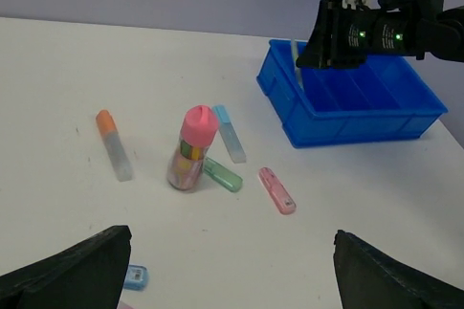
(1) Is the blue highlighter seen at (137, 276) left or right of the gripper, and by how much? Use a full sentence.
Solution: The horizontal offset in the image from the tool tip to the blue highlighter seen at (137, 276) is 0.117 meters left.
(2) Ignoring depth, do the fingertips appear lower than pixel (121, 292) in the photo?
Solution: No.
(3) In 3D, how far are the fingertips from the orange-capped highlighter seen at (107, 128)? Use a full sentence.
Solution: Measured from the fingertips, the orange-capped highlighter seen at (107, 128) is 0.439 meters away.
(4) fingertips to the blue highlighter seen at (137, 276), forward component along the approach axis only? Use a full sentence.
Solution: Moving straight along its axis, the tool tip reaches the level of the blue highlighter seen at (137, 276) after 0.115 meters.
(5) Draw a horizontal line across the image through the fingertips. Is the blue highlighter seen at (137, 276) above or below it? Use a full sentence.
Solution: In the image, the blue highlighter seen at (137, 276) is below the fingertips.
